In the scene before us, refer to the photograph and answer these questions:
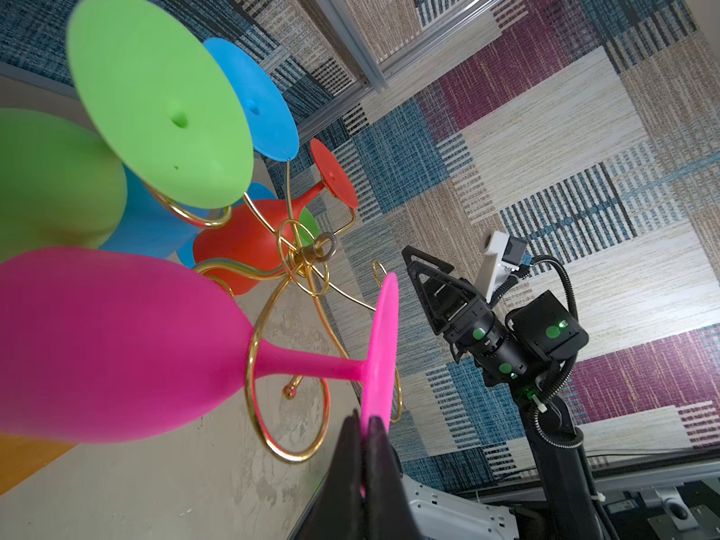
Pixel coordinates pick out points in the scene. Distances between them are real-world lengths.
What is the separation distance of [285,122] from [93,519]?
0.41 meters

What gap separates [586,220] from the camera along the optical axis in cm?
63.2

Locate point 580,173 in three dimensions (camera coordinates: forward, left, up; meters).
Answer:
(0.626, -0.467, 0.192)

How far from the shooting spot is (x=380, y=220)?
2.658 ft

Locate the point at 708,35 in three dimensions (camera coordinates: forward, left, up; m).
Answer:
(0.533, -0.642, 0.402)

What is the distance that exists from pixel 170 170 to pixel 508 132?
73.5cm

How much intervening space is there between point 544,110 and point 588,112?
8.2 centimetres

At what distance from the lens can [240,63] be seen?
192 mm

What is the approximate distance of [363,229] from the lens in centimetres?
83.2

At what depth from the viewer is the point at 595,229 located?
628 millimetres

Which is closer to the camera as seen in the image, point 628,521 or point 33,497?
point 33,497

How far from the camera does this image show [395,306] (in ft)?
0.39

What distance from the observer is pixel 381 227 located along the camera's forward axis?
2.661 feet

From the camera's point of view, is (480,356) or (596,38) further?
(596,38)

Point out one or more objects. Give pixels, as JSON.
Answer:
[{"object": "hanging green glass", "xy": [160, 107]}]

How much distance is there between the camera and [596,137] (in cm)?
60.8

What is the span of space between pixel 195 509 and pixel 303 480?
0.21 metres

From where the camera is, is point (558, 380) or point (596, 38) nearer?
point (558, 380)
